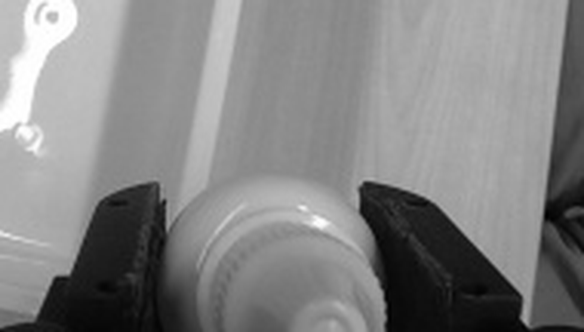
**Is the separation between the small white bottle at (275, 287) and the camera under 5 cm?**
No

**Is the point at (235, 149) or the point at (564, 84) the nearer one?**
point at (235, 149)

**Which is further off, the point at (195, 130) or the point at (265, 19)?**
point at (265, 19)

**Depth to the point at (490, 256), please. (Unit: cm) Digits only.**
30.3

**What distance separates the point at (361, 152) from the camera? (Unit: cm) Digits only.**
30.6

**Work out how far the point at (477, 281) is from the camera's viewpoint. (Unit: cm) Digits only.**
7.9

